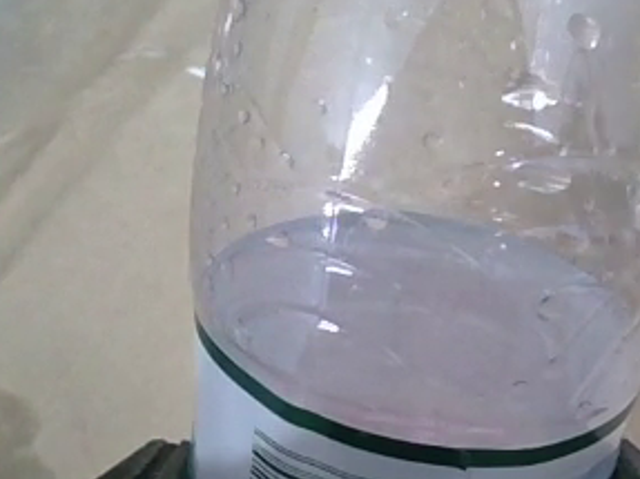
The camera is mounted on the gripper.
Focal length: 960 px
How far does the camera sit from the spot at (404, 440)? 4.1 inches.
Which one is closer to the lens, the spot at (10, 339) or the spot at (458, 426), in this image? The spot at (458, 426).
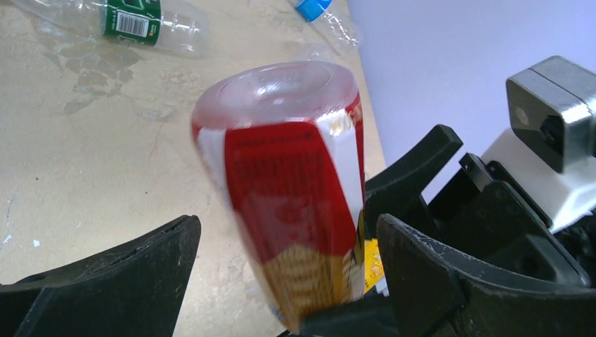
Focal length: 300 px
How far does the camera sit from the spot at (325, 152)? 4.1 inches.
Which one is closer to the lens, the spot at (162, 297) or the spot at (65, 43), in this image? The spot at (162, 297).
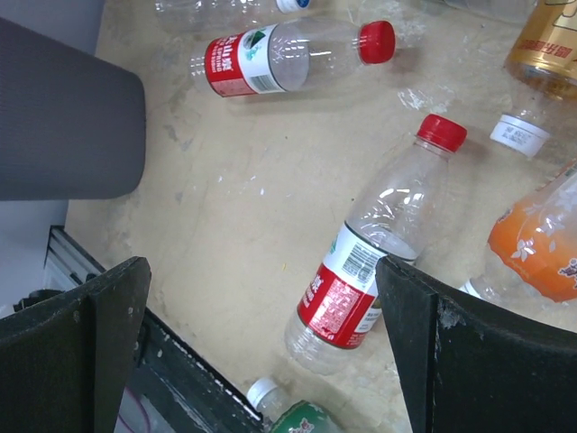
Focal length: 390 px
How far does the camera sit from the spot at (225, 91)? 16.4 inches.
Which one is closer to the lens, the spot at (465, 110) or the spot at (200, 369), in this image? The spot at (465, 110).
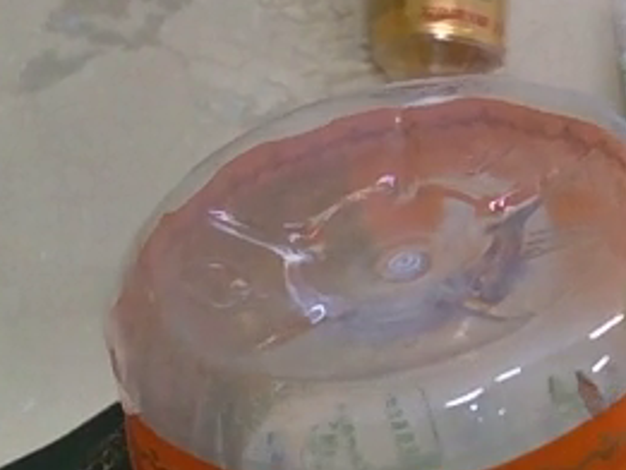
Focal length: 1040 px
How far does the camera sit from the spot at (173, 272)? 4.2 inches.
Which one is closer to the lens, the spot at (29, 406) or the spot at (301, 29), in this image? The spot at (29, 406).
